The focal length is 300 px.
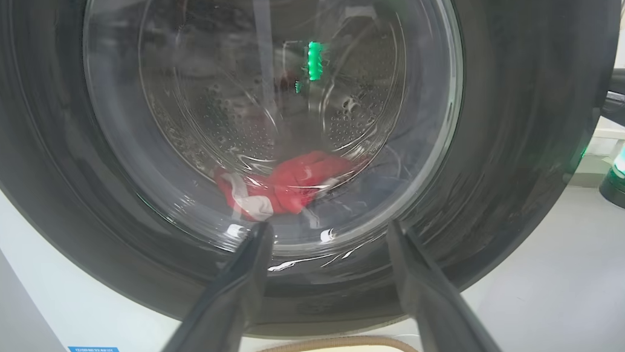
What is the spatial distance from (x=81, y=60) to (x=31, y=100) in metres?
0.049

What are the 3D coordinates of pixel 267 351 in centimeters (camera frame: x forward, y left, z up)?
(39.4, 6.1, -23.8)

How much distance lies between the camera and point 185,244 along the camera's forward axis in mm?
312

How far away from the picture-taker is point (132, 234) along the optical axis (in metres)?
0.293

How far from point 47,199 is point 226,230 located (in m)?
0.157

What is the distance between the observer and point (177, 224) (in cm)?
31.7

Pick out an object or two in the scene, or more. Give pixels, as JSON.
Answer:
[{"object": "bulging clear window", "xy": [216, 61]}, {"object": "door", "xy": [517, 152]}, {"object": "perforated steel drum", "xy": [360, 115]}, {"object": "clothes", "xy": [291, 181]}]

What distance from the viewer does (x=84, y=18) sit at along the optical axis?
0.233 m

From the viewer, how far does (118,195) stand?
28.5 centimetres

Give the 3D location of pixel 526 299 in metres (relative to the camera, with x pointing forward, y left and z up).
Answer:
(0.639, -0.500, -0.290)

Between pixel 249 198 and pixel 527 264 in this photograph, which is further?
pixel 527 264

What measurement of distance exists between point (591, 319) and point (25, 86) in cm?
99.1

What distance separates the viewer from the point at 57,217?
0.850 feet

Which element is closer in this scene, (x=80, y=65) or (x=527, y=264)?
(x=80, y=65)

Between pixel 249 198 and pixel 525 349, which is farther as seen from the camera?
pixel 525 349

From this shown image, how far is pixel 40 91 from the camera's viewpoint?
225 millimetres

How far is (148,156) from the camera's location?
30.6 centimetres

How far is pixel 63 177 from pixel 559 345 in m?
0.834
